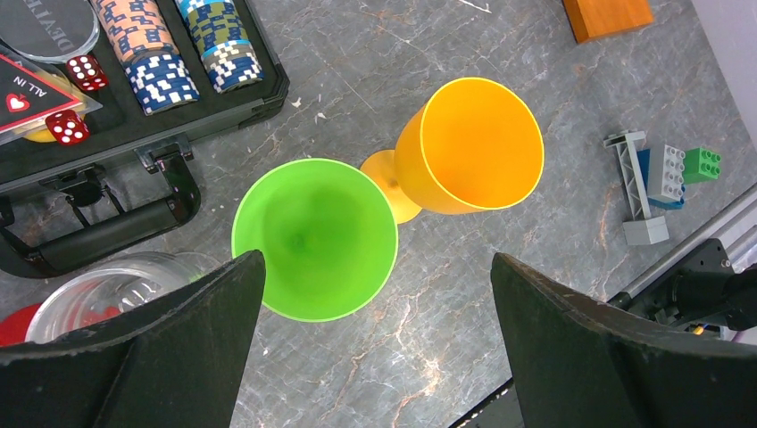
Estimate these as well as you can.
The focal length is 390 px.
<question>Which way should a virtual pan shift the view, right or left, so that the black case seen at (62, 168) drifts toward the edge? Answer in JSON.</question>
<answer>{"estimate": "right"}</answer>
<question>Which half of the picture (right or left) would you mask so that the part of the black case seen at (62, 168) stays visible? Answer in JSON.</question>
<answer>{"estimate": "right"}</answer>
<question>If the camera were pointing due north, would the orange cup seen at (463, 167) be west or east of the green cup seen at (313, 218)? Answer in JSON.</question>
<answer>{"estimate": "east"}</answer>
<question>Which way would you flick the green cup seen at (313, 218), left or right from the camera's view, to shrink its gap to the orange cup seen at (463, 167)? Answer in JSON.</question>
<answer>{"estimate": "right"}</answer>
